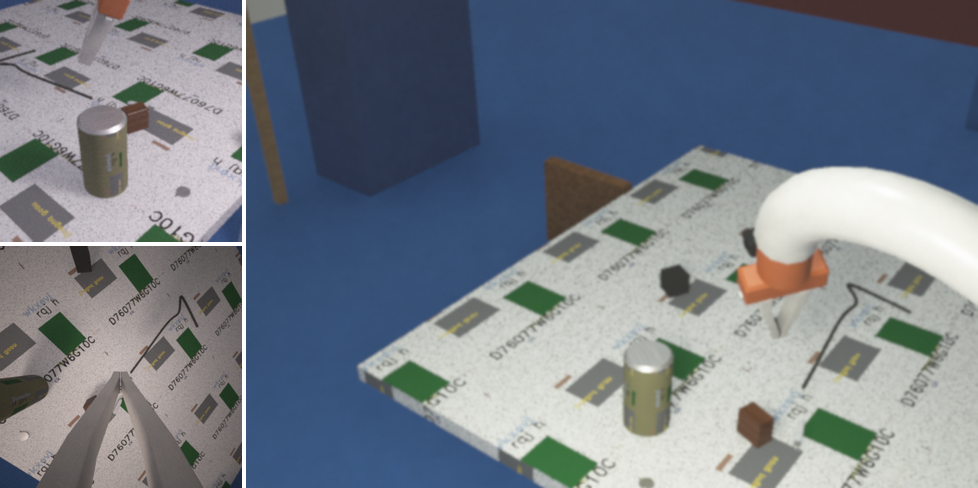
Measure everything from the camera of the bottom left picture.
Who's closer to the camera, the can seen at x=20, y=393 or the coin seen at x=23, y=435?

the can

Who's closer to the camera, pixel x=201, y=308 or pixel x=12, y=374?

pixel x=12, y=374

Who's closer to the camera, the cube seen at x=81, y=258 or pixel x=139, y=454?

the cube seen at x=81, y=258

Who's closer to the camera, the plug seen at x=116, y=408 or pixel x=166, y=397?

the plug seen at x=116, y=408

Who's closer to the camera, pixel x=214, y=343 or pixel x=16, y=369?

pixel x=16, y=369

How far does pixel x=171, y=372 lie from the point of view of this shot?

around 0.273 meters

